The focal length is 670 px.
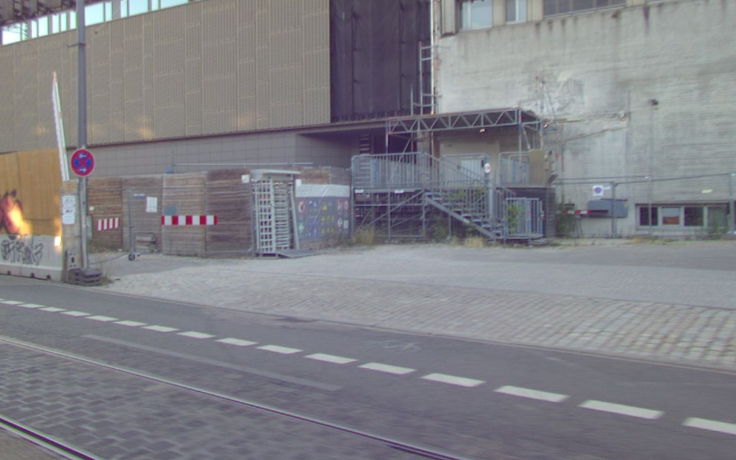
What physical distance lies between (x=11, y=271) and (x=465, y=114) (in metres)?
16.3

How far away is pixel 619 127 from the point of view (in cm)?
2702

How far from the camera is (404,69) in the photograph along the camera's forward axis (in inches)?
1211

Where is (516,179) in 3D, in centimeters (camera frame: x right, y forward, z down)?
(552, 2581, -186)

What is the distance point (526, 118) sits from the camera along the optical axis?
87.1 feet

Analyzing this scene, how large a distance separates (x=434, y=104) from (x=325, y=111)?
545 centimetres

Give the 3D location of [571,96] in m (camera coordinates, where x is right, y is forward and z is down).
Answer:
(8.12, 27.74, -5.25)

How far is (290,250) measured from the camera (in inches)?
800

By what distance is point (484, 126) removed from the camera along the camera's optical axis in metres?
28.5

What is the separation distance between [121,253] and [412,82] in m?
15.4

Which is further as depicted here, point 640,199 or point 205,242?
point 640,199

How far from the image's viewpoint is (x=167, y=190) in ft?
67.5

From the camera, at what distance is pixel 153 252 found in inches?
820

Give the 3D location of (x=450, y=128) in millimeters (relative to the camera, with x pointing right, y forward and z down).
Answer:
(3485, 28981, -4246)

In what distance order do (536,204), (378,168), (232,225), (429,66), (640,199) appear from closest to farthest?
(232,225) → (536,204) → (378,168) → (640,199) → (429,66)

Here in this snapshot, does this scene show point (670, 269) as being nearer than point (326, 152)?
Yes

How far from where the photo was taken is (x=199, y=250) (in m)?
19.8

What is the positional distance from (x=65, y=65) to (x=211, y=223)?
2846 cm

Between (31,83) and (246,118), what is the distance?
60.0ft

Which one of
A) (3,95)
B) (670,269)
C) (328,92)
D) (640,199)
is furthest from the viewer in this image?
(3,95)

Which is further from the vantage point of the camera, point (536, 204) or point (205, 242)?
point (536, 204)

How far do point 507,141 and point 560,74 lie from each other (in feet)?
10.9

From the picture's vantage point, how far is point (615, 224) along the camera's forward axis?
27.3 m
